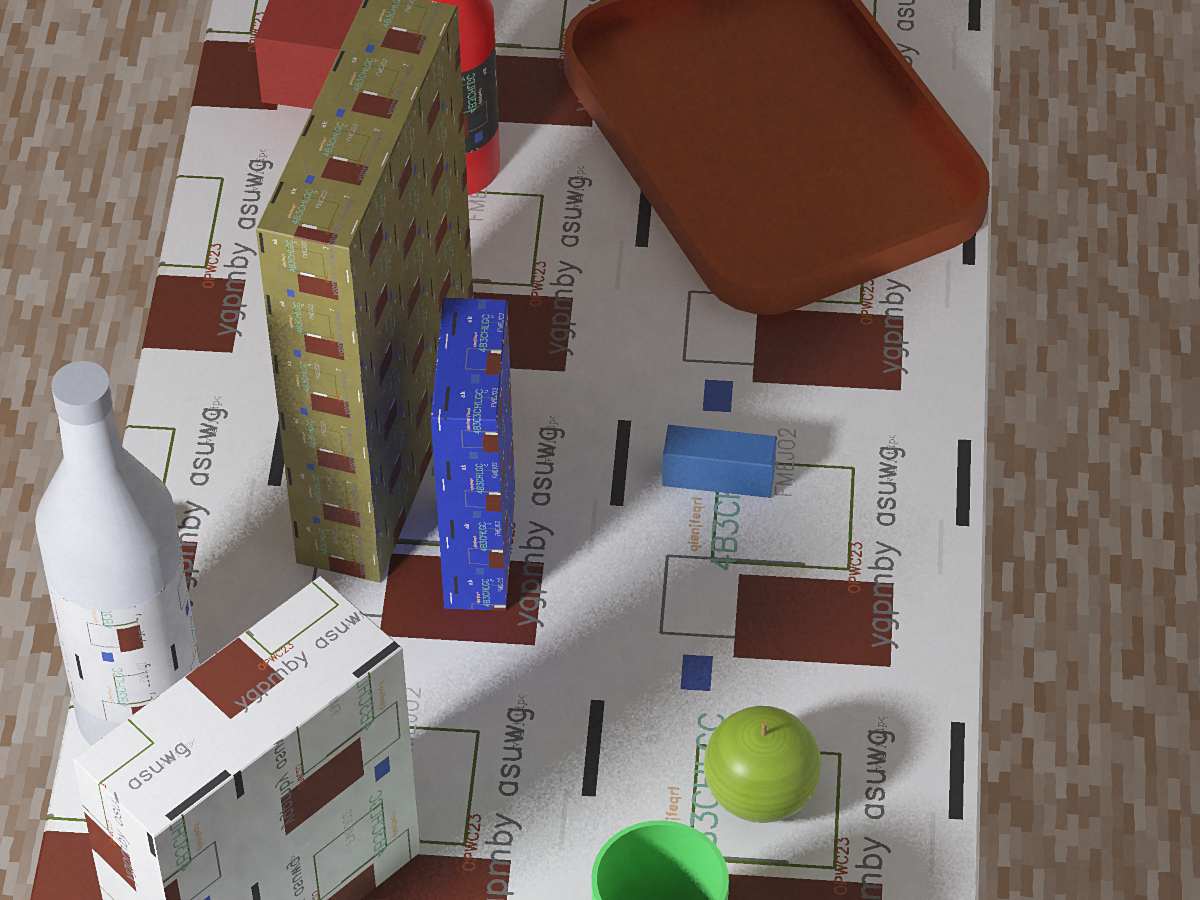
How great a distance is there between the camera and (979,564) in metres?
2.225

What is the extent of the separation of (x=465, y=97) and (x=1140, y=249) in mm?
1295

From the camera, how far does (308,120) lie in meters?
2.039

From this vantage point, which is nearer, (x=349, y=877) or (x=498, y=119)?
(x=349, y=877)

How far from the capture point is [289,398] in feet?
6.892

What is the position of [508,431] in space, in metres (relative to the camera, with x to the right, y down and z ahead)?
(-0.054, -0.011, 2.172)

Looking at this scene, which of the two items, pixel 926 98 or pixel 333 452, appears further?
pixel 926 98

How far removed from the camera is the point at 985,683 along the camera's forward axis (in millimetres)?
3184

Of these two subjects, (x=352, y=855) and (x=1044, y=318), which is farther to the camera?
(x=1044, y=318)

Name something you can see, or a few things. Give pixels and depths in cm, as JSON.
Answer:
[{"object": "box", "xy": [262, 768], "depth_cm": 191.0}]

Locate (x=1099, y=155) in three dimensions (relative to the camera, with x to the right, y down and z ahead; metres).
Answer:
(0.482, -0.284, 3.565)

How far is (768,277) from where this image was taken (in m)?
2.363

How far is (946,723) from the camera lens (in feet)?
7.066

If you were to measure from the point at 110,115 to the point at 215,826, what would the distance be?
179.8 cm

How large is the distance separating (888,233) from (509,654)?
0.407 metres

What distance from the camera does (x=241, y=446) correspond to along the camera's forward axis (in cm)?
228.5

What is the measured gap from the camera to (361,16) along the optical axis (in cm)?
208.9

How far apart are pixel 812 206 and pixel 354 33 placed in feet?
1.411
